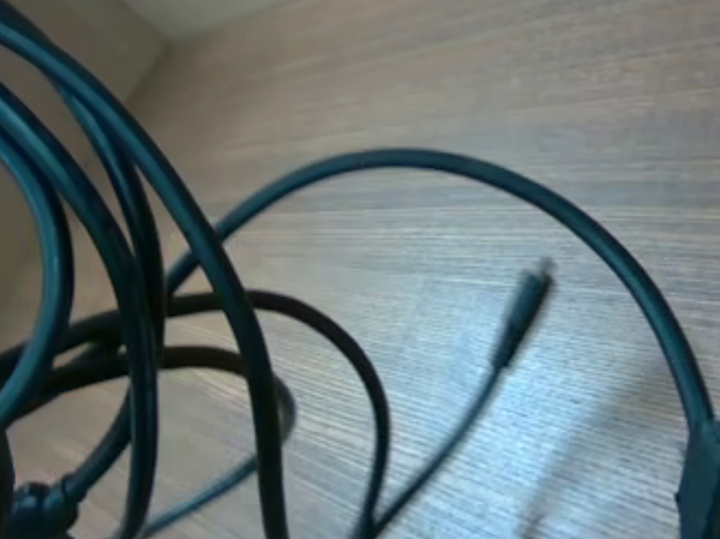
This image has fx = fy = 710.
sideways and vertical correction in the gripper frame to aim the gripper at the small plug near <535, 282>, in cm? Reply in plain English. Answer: You'd move 8 cm to the right and 10 cm down.
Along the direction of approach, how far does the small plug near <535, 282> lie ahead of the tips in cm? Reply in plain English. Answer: Estimated 21 cm.
